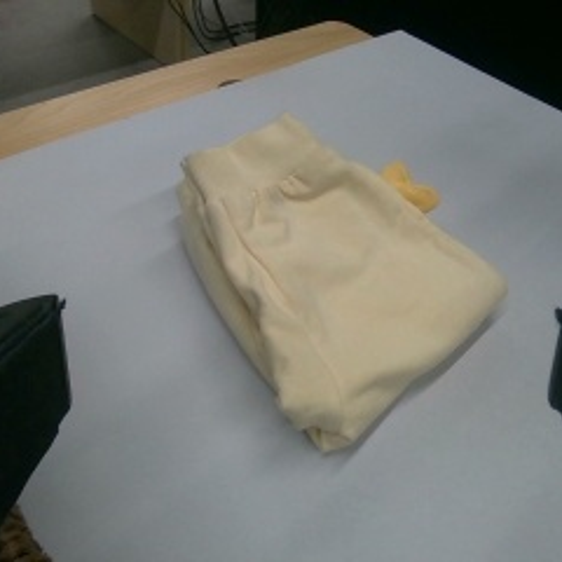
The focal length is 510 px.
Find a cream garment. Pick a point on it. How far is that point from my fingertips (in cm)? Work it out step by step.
Where the fingertips would meet: at (298, 315), depth ≈ 11.4 cm
Cream garment: at (350, 291), depth ≈ 29.9 cm
Ahead = object depth − fingertip depth = 29.9 − 11.4 = 18.5 cm
Right of the fingertips ≈ 4.6 cm
Down from the fingertips ≈ -0.2 cm
Total distance = √(ahead² + right² + down²) = √(18.5² + 4.6² + (-0.2)²) = 19.1 cm
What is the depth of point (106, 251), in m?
0.340
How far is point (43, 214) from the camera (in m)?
0.357
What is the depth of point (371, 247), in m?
0.324
